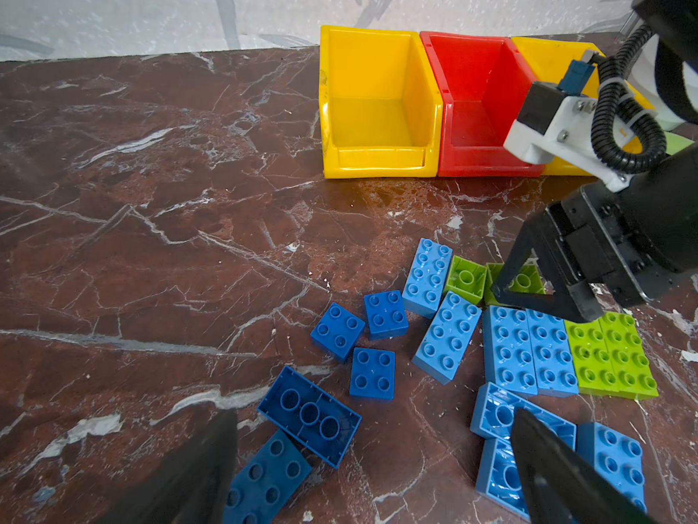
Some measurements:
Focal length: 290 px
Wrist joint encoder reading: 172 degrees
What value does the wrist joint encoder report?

172 degrees

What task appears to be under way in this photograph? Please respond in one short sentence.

A robotic gripper appears to be handling toy building bricks, possibly to sort them into bins.

the depth at the surface at column 333, row 70, in centimeters?

38.3

Can you tell me whether the surface at column 289, row 264 or the surface at column 310, row 20 is closer to the camera?

surface at column 289, row 264

Give the depth of the dark blue bricks near column 309, row 415 relative to the camera. Answer in centimeters.

20.4

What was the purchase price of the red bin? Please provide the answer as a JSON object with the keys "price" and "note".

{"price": null, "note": "The price cannot be determined from the photograph."}

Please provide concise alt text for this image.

Robotic gripper among toy bricks and bins

Please report the distance between the lens and the surface at column 303, row 289. Answer in centimeters.

27.0

